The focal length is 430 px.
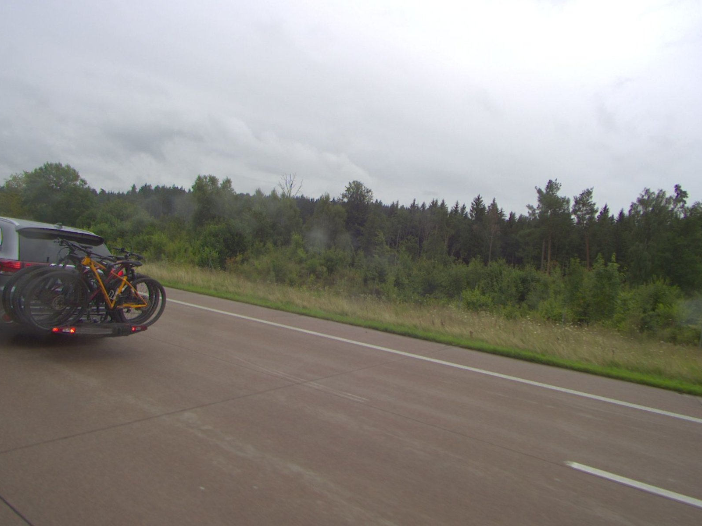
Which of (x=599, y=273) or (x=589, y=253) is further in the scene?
(x=589, y=253)

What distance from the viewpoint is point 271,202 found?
2993 inches

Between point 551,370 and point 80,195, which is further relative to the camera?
point 80,195

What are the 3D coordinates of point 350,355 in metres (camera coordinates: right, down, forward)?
(-0.01, 1.70, 8.19)

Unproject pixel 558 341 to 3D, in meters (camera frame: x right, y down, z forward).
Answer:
(7.81, 2.84, 16.25)

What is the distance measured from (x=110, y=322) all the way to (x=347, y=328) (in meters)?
8.30

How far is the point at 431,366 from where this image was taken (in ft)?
26.8

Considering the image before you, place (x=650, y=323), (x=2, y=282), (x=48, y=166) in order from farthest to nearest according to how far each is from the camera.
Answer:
(x=48, y=166)
(x=650, y=323)
(x=2, y=282)

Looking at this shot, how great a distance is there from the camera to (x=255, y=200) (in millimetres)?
72228

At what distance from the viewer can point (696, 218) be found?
6093 cm

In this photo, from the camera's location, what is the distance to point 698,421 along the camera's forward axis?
21.5 feet

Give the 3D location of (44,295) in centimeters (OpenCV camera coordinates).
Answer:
(-332, 34, 468)

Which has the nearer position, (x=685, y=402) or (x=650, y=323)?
(x=685, y=402)

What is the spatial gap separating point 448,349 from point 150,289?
25.6 feet

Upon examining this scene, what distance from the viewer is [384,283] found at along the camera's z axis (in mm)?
31429

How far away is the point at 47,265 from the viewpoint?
480 cm

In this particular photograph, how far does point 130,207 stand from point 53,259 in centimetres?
6984

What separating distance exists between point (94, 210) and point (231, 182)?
22307mm

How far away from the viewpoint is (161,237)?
49.1 m

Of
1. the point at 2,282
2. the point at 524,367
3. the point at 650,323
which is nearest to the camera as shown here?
the point at 2,282

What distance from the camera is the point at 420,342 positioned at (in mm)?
11371

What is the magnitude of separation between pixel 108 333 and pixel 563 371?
30.8 feet

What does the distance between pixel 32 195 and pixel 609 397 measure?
294ft
